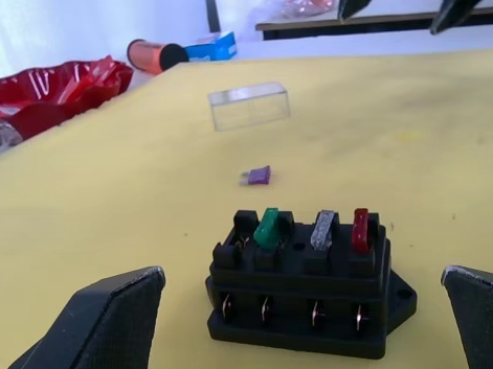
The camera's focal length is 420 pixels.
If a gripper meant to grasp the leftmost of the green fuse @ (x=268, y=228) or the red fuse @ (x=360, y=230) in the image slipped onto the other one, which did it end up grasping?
the red fuse
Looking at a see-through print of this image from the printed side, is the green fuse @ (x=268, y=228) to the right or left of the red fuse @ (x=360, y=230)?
left
